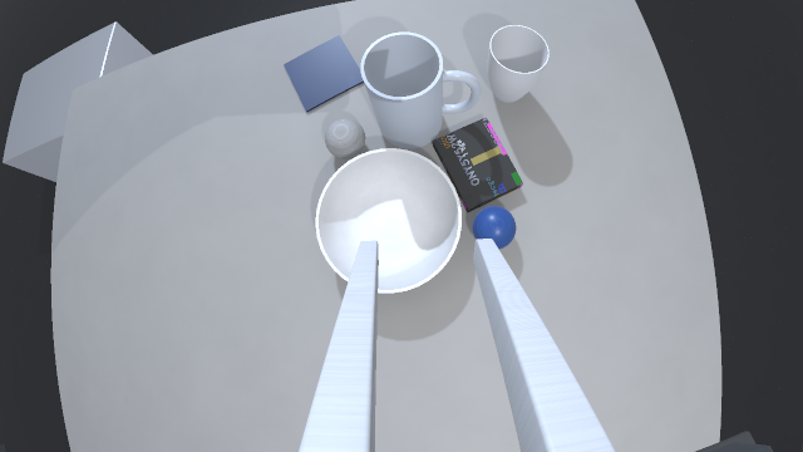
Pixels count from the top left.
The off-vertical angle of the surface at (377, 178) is 49 deg.
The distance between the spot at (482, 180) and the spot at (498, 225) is 0.06 metres.
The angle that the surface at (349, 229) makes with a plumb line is 56 deg.
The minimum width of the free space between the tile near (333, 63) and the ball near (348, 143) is 0.05 metres.
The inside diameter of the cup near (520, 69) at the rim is 0.06 metres.
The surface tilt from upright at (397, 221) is 90 deg.
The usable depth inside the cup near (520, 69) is 0.08 metres.
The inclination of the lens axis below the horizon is 79 deg.
